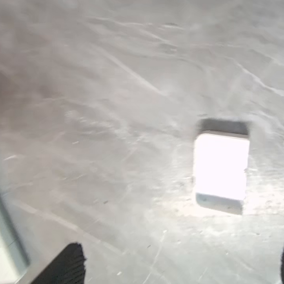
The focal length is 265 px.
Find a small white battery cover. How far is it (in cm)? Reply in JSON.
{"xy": [220, 169], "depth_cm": 19.3}
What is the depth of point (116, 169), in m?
0.221
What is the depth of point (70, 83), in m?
0.216
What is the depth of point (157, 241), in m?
0.225
